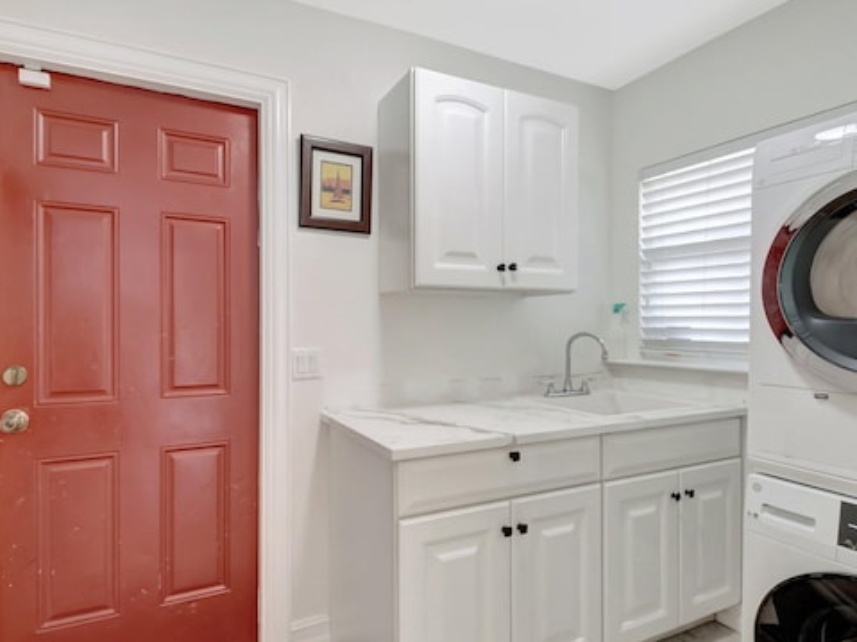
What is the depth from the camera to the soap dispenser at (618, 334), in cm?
256.6
